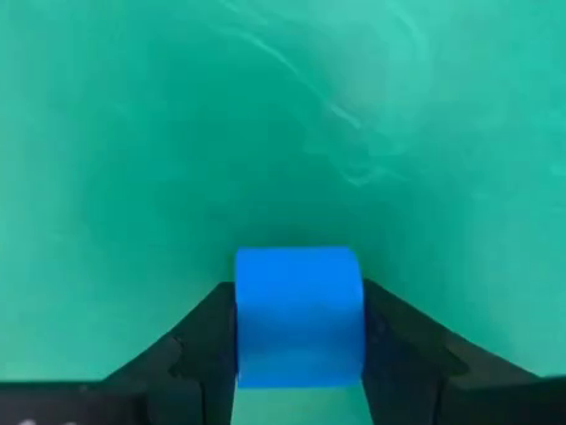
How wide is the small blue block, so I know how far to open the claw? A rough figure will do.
3 cm
